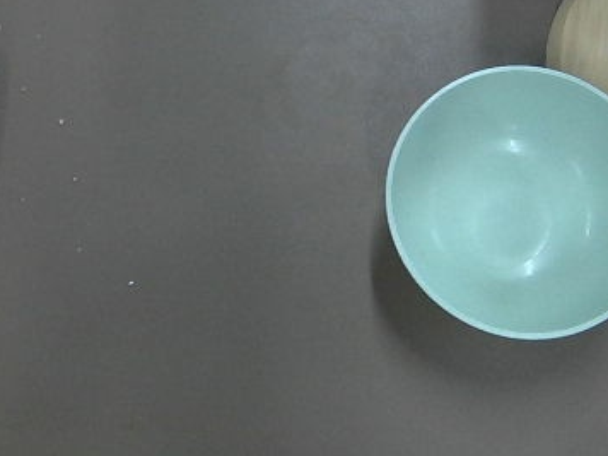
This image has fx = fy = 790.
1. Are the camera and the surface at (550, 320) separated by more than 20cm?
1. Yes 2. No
1
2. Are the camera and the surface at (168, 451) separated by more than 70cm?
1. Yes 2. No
2
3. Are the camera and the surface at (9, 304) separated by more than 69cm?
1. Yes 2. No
2
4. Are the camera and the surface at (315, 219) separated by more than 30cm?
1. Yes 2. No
1
